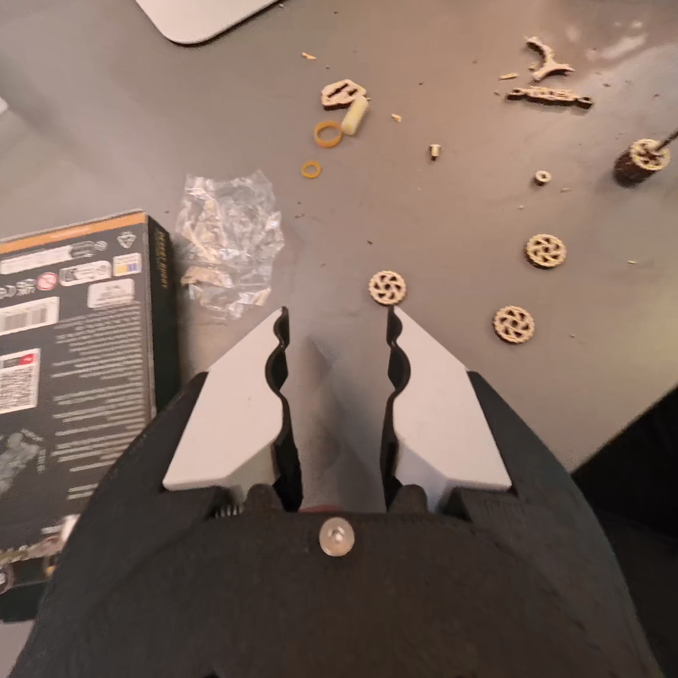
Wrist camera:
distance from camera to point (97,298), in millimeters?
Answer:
156 millimeters
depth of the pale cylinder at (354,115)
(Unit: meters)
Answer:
0.197 meters
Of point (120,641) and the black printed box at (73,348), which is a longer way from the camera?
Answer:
the black printed box at (73,348)
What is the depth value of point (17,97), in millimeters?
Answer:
227 millimeters
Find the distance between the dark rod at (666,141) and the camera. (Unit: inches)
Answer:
6.2 inches
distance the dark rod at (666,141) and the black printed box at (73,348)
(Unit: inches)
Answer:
13.5 inches
